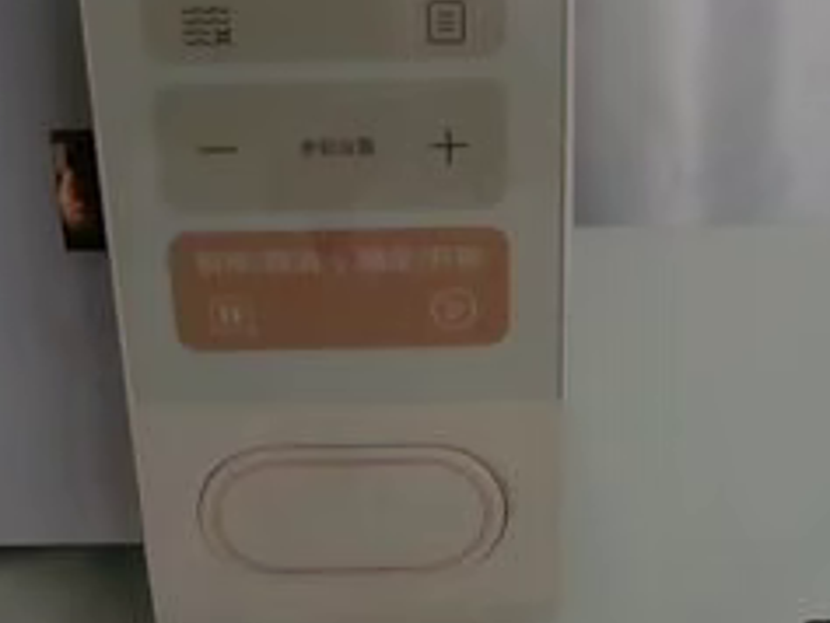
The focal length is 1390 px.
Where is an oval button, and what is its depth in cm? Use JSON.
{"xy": [355, 516], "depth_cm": 26.2}
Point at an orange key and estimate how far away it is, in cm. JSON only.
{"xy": [341, 292], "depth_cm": 24.4}
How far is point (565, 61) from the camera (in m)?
0.230
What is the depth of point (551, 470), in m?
0.260
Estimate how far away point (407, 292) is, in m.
0.244
